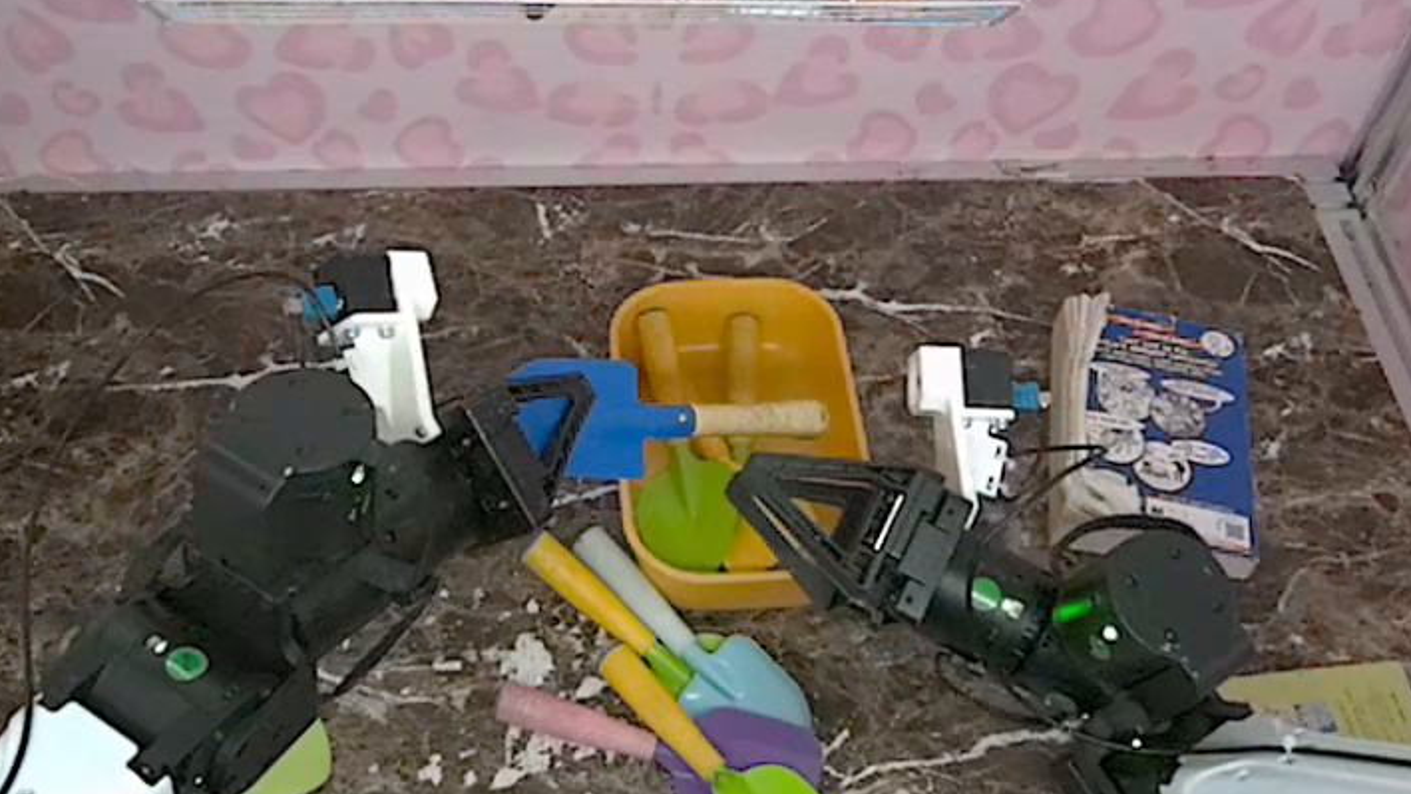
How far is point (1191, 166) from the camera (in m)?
1.269
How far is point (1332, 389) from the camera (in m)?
1.099
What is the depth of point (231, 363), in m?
1.122
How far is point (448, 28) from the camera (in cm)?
116.5
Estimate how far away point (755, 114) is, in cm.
123.5
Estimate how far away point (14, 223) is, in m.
1.217
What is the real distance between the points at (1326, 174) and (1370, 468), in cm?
32.1
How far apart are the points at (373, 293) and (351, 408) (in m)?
0.115
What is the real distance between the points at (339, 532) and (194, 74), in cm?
72.1
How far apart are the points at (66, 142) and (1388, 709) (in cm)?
106.4
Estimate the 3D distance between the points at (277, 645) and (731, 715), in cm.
41.5
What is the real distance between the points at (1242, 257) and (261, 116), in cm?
80.1
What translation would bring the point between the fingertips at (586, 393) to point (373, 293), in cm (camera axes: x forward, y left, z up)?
-6.2, 9.7, 4.9
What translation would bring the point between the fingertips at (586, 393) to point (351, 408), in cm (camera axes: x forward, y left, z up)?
-16.7, 9.1, 0.4
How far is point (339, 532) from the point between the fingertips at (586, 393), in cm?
19.6
